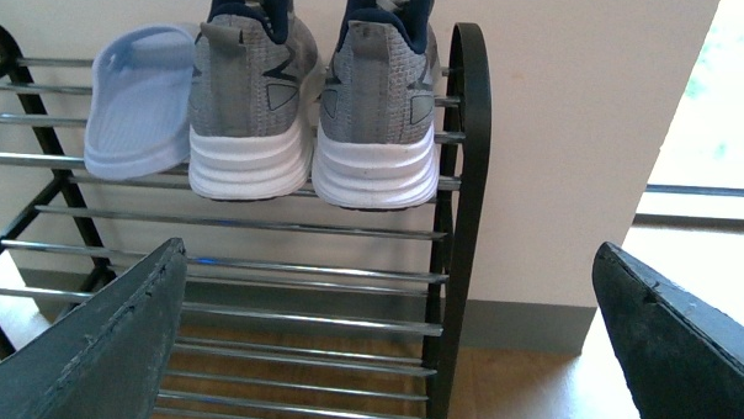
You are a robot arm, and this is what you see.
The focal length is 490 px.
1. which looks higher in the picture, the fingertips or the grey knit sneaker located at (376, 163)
the grey knit sneaker located at (376, 163)
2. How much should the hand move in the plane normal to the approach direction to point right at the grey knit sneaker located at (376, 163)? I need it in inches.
right by 0.3in / down by 3.6in
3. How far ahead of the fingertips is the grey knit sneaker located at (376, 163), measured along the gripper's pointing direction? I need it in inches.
7.1in
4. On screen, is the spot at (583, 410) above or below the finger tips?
below
